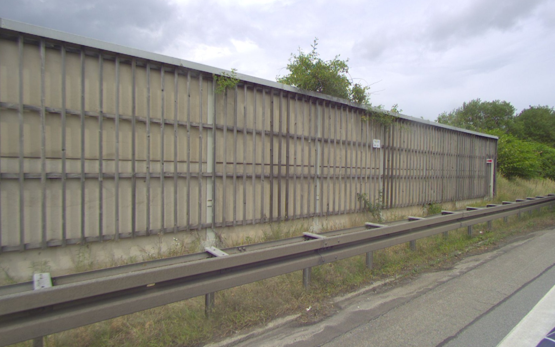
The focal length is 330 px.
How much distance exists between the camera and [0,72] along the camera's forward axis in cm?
383

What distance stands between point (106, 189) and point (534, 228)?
1023 centimetres

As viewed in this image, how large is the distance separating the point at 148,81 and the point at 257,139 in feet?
6.84

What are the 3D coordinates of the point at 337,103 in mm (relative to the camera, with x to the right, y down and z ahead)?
(1330, -1475, 7258)

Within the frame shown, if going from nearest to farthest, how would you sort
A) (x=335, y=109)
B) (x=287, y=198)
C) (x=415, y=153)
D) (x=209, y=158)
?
(x=209, y=158)
(x=287, y=198)
(x=335, y=109)
(x=415, y=153)

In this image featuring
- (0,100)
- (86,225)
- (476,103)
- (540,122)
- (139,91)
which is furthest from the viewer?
(540,122)

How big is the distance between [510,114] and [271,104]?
3729 cm

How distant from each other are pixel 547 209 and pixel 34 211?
15.0 metres

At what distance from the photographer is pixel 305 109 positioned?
681cm

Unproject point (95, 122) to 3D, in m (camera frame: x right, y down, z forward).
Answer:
(-2.39, -0.65, 4.45)

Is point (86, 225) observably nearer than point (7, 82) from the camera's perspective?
No

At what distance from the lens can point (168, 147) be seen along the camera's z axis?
5058mm

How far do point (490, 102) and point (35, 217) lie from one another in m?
41.1

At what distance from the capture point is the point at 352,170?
770 cm

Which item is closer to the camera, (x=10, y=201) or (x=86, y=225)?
(x=10, y=201)

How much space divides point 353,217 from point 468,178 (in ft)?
22.6

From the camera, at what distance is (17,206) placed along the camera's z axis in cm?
394

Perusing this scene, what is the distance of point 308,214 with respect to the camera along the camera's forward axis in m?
6.83

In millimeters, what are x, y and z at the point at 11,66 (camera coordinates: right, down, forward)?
(-3033, -1178, 3891)

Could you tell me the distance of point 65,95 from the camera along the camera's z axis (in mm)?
4174

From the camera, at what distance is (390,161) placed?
874cm

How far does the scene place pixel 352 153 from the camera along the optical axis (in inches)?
304
